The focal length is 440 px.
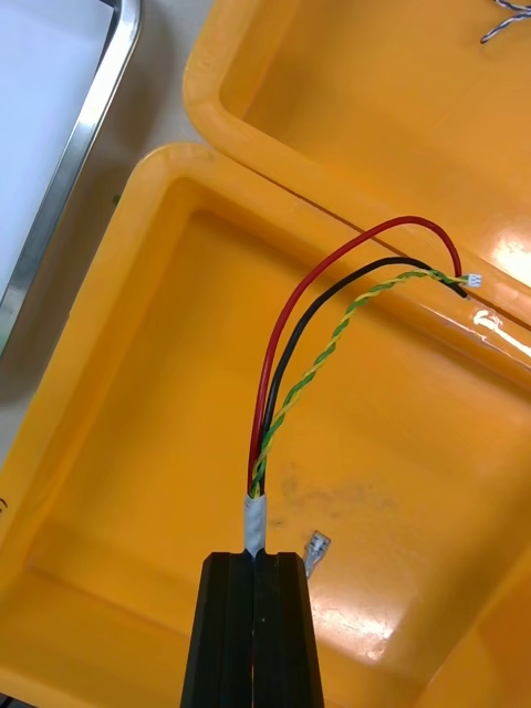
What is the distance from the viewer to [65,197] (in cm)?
22.2

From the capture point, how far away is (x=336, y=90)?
238 millimetres

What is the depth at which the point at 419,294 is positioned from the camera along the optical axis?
198 mm

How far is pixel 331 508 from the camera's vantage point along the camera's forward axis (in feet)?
0.947

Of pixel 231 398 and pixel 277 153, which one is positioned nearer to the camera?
pixel 277 153

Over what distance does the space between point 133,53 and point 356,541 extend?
314 mm

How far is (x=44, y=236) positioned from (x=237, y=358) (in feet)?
0.410

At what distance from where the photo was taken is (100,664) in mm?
261

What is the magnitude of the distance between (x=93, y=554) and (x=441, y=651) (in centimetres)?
25.8

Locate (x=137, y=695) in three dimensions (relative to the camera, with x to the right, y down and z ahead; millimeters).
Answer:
(-70, 202, 255)

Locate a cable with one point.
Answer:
[267,444]

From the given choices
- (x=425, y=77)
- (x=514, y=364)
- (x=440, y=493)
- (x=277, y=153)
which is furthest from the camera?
(x=440, y=493)

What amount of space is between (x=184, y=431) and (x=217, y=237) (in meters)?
0.122

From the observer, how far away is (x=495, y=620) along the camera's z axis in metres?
0.296

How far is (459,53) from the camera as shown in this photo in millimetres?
234

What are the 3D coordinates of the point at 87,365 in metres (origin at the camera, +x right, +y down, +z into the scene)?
(-0.081, 0.006, 0.209)

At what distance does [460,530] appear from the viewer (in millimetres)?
294

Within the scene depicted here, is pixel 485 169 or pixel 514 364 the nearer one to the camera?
pixel 514 364
